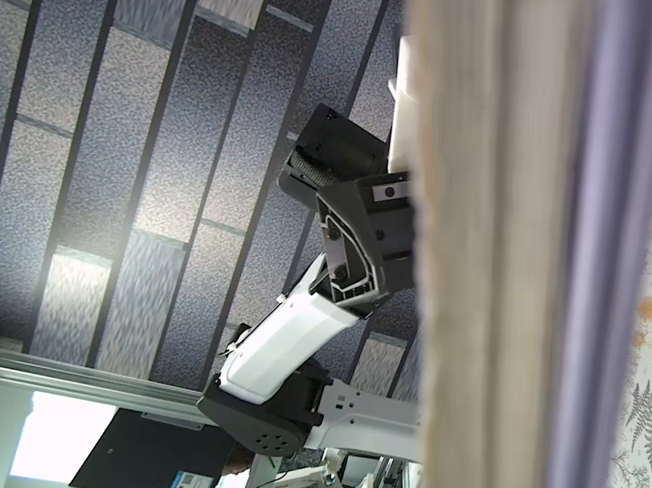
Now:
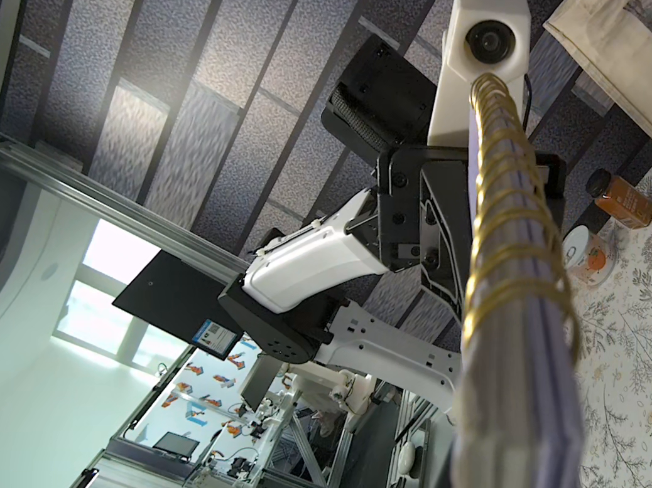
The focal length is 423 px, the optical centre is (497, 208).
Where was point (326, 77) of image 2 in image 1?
[265, 193]
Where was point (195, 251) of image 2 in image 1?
[157, 398]
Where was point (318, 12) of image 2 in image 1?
[247, 137]
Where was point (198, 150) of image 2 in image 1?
[147, 294]
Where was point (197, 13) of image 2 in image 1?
[130, 166]
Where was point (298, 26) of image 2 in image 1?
[230, 154]
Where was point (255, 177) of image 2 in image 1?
[210, 306]
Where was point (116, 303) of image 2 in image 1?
[74, 484]
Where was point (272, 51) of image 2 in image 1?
[209, 182]
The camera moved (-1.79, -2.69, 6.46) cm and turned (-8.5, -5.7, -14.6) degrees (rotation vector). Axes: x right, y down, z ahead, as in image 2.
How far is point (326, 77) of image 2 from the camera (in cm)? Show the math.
Same point in image 1: (265, 193)
Lens distortion: small, but non-square pixels can throw off triangulation
Depth by eye: about 69.4 cm
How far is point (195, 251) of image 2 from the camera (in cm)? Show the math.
Same point in image 1: (157, 398)
Lens distortion: small, but non-square pixels can throw off triangulation
Depth by eye: about 78.7 cm
